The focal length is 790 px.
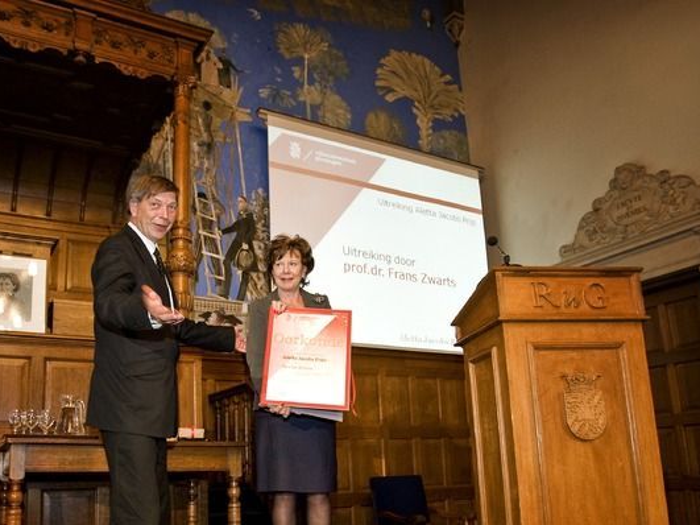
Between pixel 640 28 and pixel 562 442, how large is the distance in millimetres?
5258

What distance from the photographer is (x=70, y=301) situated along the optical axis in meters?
5.32

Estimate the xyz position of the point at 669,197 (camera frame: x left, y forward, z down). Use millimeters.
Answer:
(-2568, 6406, -526)

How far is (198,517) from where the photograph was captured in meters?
4.58

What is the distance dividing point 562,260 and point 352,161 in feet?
7.09

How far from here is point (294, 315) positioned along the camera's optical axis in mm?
3190

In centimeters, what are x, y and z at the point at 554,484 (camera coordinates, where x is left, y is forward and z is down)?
(-67, 260, 73)

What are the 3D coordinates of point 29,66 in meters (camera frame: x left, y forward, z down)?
(2.03, 4.93, -1.24)

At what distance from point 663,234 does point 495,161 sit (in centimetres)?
237

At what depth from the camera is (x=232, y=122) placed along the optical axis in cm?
688

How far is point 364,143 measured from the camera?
291 inches

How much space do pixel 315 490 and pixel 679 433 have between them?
4.25 metres

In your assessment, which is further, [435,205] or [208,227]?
[435,205]

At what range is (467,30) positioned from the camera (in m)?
8.93

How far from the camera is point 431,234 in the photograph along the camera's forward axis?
747 centimetres

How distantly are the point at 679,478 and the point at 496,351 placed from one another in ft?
13.9

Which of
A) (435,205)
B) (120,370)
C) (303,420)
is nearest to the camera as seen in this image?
(120,370)

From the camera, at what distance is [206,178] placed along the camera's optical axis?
6.58m

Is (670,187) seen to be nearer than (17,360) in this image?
No

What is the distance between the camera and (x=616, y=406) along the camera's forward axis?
2.73 metres

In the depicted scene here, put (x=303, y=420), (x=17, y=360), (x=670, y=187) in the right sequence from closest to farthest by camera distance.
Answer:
(x=303, y=420) < (x=17, y=360) < (x=670, y=187)

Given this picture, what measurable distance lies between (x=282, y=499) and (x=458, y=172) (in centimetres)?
545
